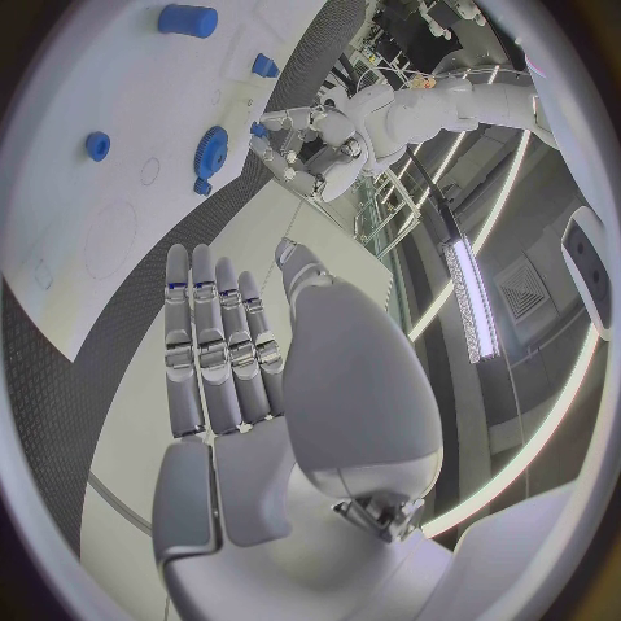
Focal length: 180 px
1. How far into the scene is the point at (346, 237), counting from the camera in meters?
Depth: 1.168 m.
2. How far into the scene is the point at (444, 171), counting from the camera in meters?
Depth: 2.031 m.
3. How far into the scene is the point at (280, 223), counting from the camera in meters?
Depth: 1.010 m.
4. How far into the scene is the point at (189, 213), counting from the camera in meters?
Depth: 0.226 m.
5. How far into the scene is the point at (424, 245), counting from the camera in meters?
Depth: 2.142 m.
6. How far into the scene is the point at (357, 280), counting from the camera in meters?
Depth: 1.193 m.
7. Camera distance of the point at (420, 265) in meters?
Roughly 2.120 m from the viewpoint.
